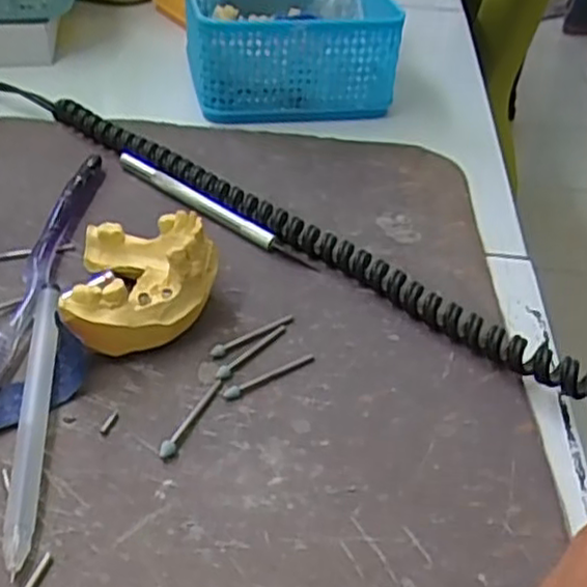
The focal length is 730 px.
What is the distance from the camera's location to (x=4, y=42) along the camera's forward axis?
50.4 centimetres

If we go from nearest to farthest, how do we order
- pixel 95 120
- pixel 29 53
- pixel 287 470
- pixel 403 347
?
pixel 287 470 < pixel 403 347 < pixel 95 120 < pixel 29 53

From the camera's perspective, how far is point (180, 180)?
0.386m

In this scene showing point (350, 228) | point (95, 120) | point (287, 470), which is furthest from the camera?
point (95, 120)

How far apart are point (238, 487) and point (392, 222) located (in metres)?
0.188

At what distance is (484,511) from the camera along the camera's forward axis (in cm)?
24.2

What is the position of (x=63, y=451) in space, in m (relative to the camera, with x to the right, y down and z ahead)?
(-0.080, 0.055, 0.252)

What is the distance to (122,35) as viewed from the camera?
22.81 inches

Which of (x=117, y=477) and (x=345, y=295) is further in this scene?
(x=345, y=295)

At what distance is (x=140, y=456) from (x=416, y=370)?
0.113 metres

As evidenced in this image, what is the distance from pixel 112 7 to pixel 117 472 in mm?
482

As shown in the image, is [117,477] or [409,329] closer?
[117,477]

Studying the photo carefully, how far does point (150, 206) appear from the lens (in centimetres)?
38.9

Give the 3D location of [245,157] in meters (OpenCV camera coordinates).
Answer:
(-0.028, -0.079, 0.430)

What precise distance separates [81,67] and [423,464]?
0.429 meters

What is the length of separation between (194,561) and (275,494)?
35 millimetres

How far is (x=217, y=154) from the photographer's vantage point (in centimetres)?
42.7

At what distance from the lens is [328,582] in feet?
0.717

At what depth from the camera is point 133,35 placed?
576 millimetres

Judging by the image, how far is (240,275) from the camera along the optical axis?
13.27 inches

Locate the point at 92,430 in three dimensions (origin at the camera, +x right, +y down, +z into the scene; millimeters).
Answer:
(-71, 49, 259)

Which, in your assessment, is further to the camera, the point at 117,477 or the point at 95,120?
the point at 95,120

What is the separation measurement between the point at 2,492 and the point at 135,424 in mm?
49
